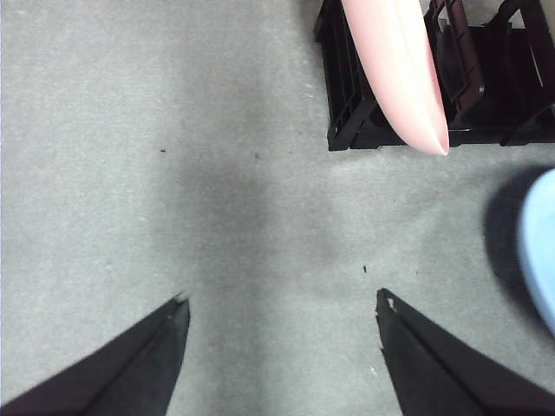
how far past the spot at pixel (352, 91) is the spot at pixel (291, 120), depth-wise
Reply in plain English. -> 54 mm, approximately.
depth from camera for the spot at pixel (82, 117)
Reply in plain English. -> Around 307 mm.
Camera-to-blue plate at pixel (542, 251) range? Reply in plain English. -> About 329 mm.
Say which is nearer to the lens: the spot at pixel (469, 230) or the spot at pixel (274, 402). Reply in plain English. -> That's the spot at pixel (274, 402).
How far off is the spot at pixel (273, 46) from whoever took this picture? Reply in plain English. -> The depth is 354 mm.
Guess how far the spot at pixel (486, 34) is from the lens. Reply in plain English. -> The depth is 368 mm.
